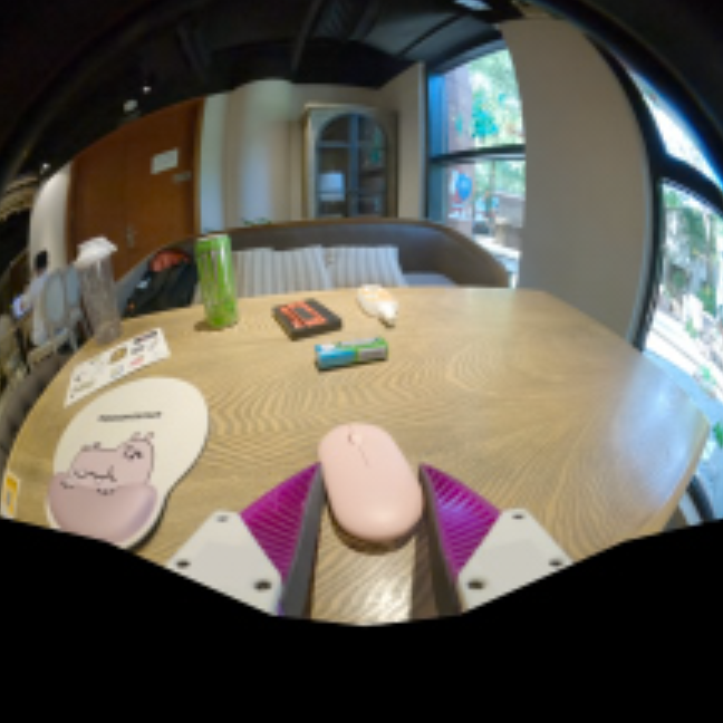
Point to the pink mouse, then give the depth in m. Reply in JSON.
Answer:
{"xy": [369, 483], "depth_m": 0.143}

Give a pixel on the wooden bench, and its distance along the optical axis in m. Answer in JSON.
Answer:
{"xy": [493, 373], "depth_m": 0.324}

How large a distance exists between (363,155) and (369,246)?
4.943 ft

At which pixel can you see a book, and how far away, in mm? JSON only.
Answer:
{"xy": [306, 319], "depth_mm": 422}

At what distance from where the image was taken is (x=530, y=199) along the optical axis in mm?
1034

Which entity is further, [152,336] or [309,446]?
[152,336]

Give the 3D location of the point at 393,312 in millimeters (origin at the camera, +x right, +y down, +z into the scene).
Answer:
(48, -74, 442)

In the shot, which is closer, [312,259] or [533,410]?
[533,410]

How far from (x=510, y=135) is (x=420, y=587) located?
2036mm

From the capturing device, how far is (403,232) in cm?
142.6

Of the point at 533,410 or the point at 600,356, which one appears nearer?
the point at 533,410

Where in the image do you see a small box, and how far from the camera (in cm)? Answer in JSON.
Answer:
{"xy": [353, 353], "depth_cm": 33.1}

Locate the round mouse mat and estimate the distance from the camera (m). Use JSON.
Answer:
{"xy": [125, 456], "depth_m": 0.192}

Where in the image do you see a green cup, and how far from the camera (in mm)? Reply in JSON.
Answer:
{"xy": [215, 279], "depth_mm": 398}

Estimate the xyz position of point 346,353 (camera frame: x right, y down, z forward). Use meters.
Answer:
(-0.017, -0.009, 0.329)

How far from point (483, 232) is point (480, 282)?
0.812 m

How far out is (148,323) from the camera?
0.491 m

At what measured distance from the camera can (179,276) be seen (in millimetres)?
1161

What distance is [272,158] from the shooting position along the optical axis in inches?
86.83

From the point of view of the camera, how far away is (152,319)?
506mm

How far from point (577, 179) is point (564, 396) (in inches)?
43.56

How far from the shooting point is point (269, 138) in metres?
2.090

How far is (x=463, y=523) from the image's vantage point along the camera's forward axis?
9.5 centimetres
